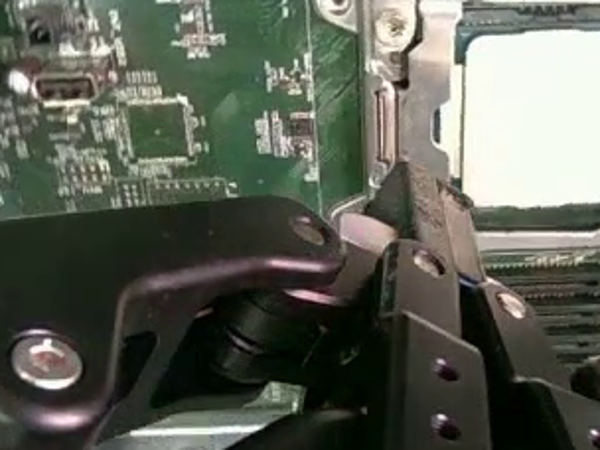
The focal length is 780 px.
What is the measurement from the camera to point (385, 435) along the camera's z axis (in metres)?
0.077

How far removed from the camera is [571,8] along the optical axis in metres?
0.176

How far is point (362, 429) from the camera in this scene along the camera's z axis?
85 millimetres

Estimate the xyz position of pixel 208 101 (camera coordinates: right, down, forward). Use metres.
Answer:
(-0.022, -0.030, 0.195)

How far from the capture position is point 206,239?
0.328ft

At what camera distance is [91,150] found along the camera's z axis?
20.3 cm

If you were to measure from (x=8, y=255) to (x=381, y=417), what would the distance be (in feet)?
0.136

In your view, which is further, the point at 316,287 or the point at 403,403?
the point at 316,287

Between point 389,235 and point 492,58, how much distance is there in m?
0.062

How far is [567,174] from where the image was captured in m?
0.189

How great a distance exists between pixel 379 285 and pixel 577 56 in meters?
0.093

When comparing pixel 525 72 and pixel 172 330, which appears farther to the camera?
pixel 525 72

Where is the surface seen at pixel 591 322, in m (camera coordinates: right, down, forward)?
(0.083, 0.028, 0.216)

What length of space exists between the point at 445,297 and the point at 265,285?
0.094 ft

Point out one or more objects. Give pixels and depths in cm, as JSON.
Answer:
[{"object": "metal-framed socket", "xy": [397, 79], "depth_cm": 18.5}, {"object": "cpu", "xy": [549, 115], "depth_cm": 18.2}]

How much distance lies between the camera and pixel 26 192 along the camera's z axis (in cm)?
20.9

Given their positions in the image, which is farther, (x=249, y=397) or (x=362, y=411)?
(x=249, y=397)

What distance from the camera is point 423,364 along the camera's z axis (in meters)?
0.090
